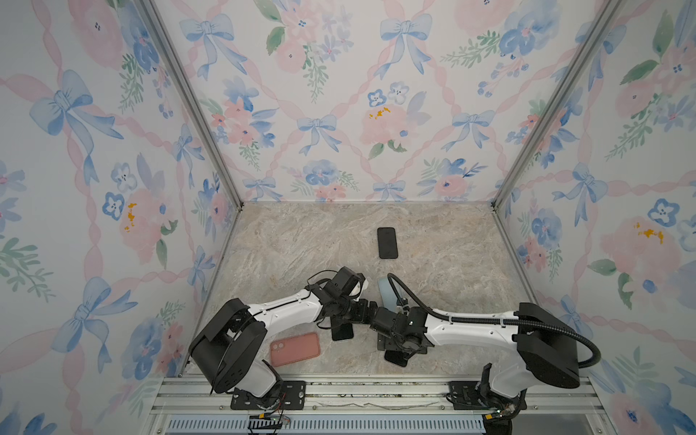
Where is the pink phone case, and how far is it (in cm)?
(304, 346), 85.4 cm
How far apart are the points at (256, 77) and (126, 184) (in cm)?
49.3
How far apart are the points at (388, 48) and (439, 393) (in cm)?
102.0
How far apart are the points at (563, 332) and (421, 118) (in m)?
0.784
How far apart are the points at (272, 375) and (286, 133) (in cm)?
79.7
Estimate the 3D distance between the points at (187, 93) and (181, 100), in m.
0.034
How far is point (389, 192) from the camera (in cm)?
123.2
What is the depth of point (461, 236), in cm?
111.9
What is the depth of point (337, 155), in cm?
107.7
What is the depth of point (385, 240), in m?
1.107
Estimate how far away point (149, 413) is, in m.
0.733
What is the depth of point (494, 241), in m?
1.111
